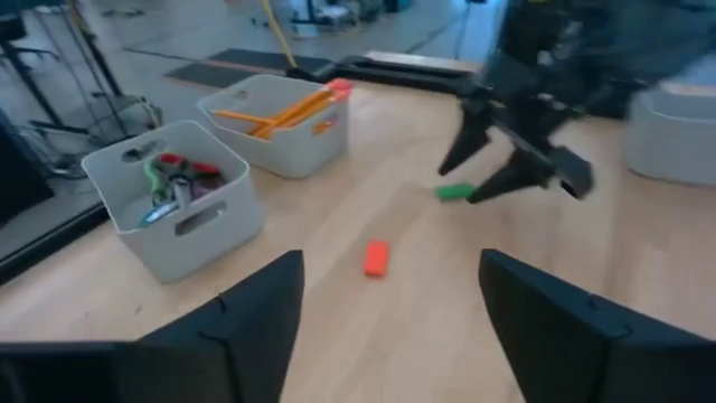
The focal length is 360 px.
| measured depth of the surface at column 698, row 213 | 391 millimeters |
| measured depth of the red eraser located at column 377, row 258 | 367 millimeters |
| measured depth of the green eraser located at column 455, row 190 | 443 millimeters |
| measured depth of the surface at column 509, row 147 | 522 millimeters |
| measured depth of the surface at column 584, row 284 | 330 millimeters |
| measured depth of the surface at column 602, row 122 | 558 millimeters |
